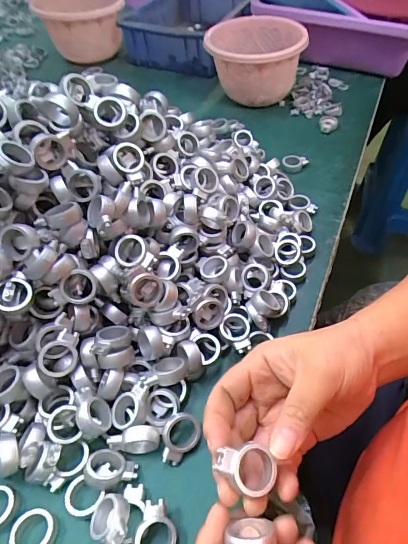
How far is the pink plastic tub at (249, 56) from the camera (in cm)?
56.1
